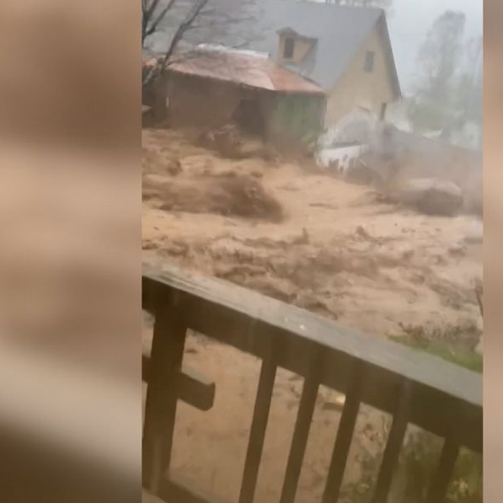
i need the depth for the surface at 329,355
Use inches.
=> 156
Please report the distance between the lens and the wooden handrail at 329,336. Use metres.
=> 3.97
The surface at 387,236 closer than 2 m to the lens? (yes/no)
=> No.
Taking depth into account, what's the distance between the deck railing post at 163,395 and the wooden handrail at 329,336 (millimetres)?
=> 748
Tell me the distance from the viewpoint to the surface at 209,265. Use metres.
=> 3.85
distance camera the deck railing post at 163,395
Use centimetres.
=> 382
